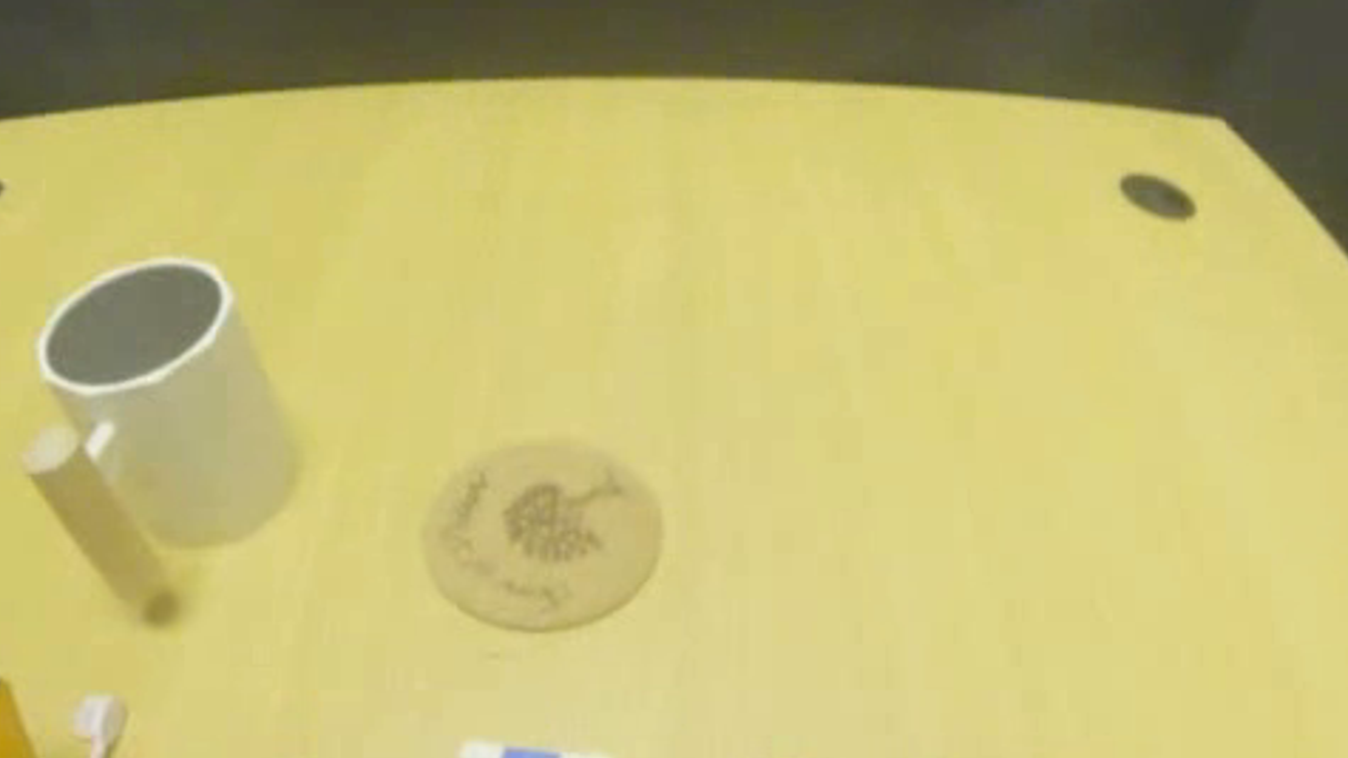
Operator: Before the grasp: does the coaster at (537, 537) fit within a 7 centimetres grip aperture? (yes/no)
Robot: No.
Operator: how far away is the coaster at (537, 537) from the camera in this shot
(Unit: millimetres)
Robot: 356 millimetres.
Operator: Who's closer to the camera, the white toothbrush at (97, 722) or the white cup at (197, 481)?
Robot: The white toothbrush.
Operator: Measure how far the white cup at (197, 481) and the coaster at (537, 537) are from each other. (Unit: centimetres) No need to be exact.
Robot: 14 centimetres.
